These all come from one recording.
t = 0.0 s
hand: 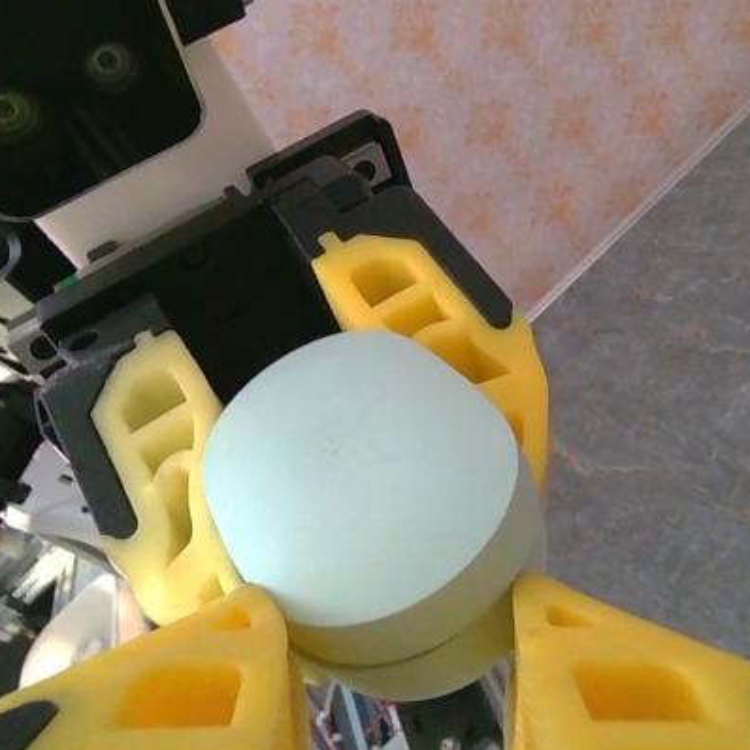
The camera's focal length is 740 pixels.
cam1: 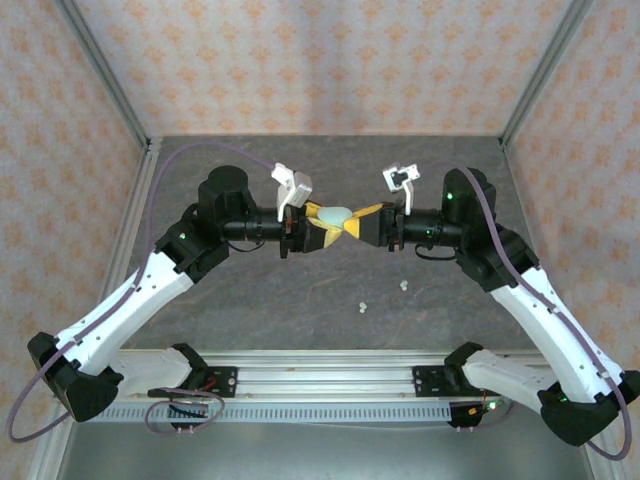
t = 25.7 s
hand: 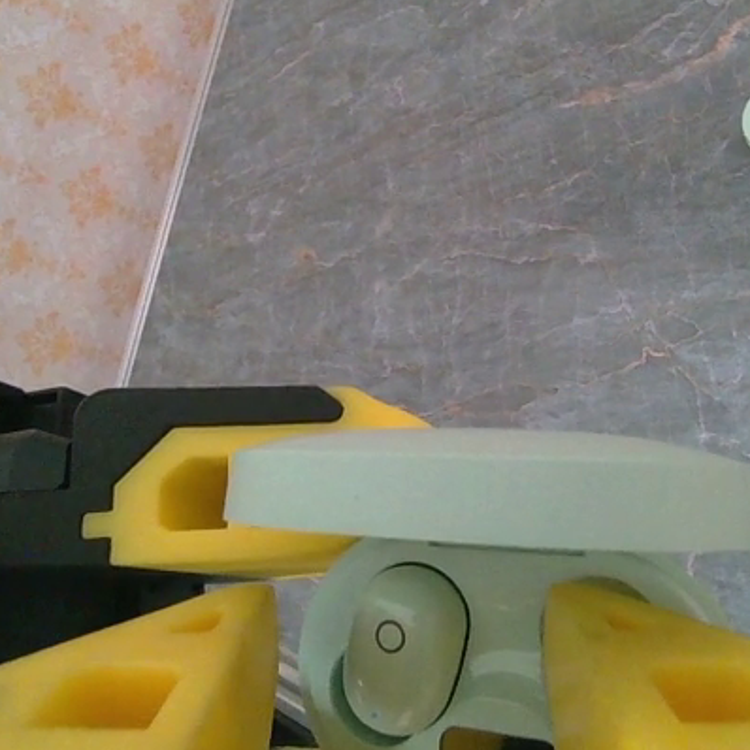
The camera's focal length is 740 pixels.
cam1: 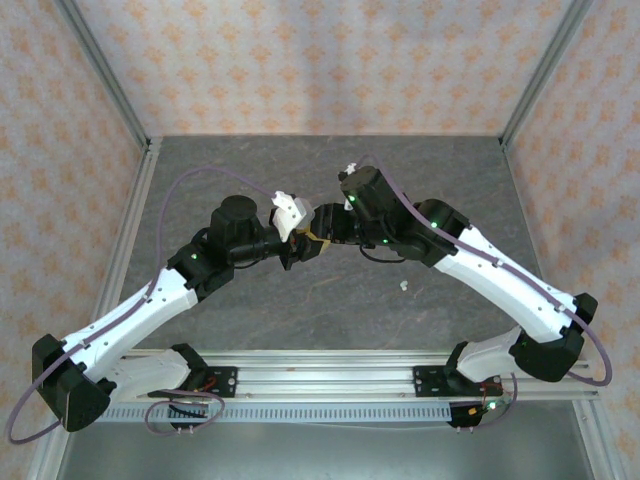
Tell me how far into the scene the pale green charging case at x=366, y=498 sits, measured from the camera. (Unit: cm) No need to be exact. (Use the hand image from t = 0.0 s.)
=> approximately 9 cm
